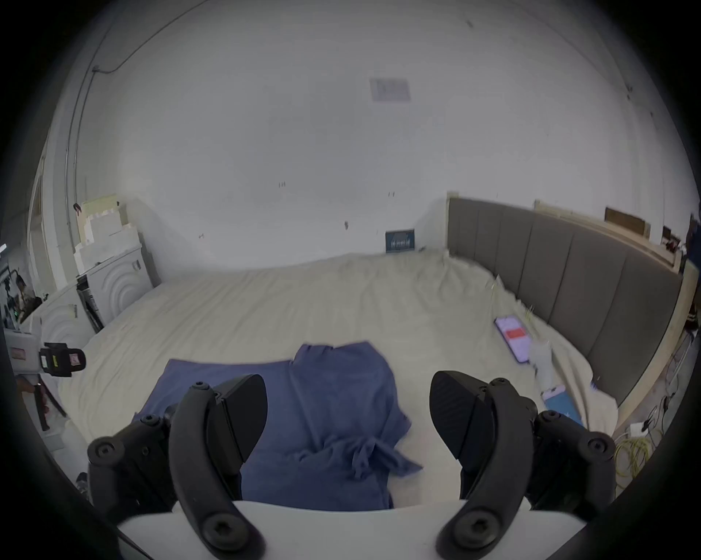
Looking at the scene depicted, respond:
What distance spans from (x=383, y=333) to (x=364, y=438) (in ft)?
0.951

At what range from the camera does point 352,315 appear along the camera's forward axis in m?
0.624

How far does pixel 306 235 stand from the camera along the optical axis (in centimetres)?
117.9

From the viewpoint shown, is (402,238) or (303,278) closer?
(303,278)

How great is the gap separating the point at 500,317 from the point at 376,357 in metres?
0.382

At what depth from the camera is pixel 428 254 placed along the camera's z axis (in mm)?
1046

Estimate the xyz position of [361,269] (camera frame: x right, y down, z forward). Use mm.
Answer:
(48, -51, 959)

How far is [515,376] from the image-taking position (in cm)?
32.7

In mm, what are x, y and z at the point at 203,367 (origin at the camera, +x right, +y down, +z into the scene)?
(-396, 234, 435)

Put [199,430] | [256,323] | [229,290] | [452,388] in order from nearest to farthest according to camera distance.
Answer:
[199,430] < [452,388] < [256,323] < [229,290]

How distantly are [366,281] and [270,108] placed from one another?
44.06 inches

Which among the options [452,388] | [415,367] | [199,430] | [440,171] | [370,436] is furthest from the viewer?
[440,171]

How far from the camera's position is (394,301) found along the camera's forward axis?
26.52 inches

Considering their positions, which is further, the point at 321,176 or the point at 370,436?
the point at 321,176

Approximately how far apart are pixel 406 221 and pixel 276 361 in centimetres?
101.6

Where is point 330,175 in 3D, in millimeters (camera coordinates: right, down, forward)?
(-112, -578, 1047)

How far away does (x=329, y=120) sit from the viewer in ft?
2.995

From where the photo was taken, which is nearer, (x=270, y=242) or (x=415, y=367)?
(x=415, y=367)

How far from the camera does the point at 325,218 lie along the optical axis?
1.144 m

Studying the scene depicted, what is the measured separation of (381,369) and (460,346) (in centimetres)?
20.6

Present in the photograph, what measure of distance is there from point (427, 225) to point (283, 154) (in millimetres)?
931

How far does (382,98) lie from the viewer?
85.5cm

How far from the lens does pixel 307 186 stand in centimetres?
106.7
